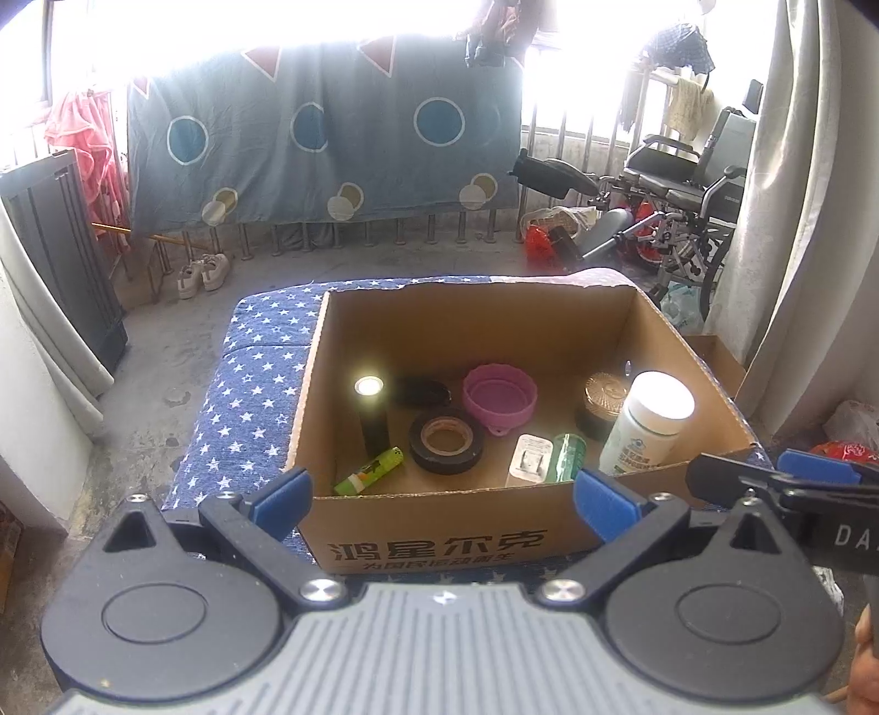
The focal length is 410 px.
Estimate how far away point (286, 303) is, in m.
0.55
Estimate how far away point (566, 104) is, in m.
1.55
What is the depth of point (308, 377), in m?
0.27
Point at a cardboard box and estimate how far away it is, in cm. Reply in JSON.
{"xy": [440, 528], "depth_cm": 23.0}
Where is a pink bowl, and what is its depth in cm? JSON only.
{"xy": [499, 397], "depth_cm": 41.5}
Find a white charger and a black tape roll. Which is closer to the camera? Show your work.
White charger: pixel (529, 460), depth ≈ 30.4 cm
Black tape roll: pixel (446, 440), depth ≈ 37.1 cm
Comparison: 30.4 < 37.1
Closer: white charger
